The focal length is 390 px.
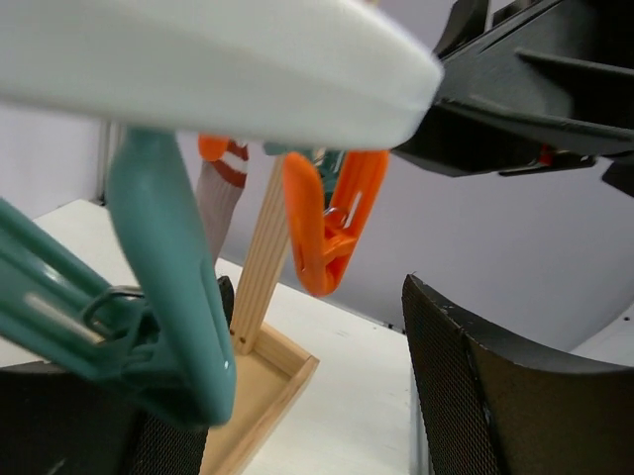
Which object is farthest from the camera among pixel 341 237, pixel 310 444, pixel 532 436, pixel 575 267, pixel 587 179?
pixel 575 267

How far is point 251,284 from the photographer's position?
1.701 ft

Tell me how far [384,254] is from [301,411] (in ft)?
1.122

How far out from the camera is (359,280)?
789 millimetres

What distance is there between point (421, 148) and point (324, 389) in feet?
1.510

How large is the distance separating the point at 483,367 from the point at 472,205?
651 mm

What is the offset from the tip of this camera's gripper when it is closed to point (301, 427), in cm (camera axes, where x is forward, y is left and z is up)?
(35.6, 2.3, -22.9)

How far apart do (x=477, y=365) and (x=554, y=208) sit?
0.682m

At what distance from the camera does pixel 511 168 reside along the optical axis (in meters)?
0.191

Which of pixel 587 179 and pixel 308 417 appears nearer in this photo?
pixel 308 417

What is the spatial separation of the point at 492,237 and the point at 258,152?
458 mm

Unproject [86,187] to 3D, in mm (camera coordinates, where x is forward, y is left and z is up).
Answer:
(753, 459, 104)

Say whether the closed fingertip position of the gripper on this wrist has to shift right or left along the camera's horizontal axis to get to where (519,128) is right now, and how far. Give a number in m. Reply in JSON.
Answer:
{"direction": "right", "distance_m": 0.073}

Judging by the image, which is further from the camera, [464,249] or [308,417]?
[464,249]

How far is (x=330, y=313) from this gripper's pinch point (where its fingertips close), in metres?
0.586

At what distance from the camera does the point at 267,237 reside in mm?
480

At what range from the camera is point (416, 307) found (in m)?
0.129

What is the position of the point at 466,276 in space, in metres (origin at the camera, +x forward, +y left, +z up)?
(0.738, -0.278, -0.069)

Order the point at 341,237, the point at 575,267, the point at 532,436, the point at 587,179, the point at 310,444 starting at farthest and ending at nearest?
the point at 575,267, the point at 587,179, the point at 310,444, the point at 341,237, the point at 532,436

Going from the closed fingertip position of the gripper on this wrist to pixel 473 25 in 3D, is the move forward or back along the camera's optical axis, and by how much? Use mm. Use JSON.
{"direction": "forward", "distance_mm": 64}

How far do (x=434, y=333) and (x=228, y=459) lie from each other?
1.241 ft

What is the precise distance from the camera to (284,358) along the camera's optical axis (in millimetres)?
553

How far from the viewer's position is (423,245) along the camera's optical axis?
729 mm

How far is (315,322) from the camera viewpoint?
687 millimetres

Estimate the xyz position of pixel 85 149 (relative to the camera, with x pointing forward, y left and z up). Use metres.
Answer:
(0.708, 0.433, 0.167)

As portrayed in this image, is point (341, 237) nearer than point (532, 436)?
No

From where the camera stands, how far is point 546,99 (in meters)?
0.141
